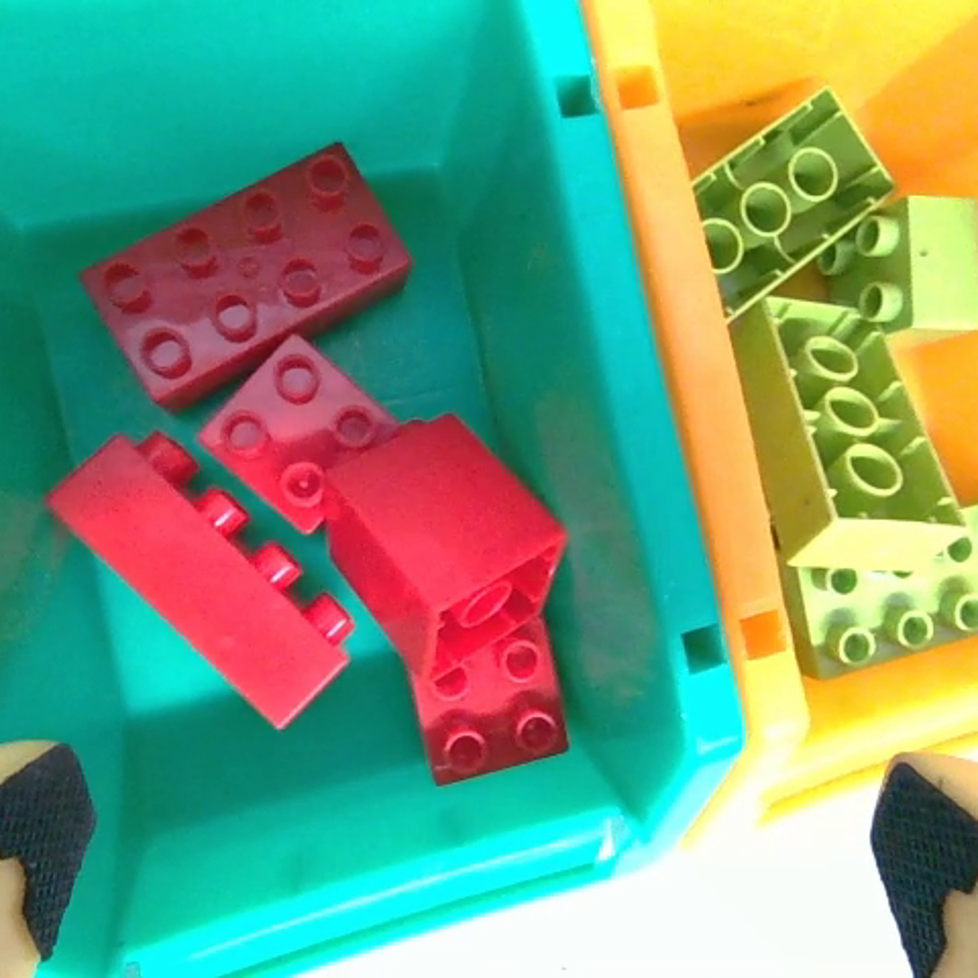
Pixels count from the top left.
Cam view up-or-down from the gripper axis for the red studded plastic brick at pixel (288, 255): Up.
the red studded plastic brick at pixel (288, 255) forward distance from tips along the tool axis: 11 cm.
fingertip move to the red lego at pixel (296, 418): Left by 4 cm; up by 1 cm; forward by 9 cm.
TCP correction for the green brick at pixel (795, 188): Right by 7 cm; up by 5 cm.
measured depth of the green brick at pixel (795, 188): 19 cm.
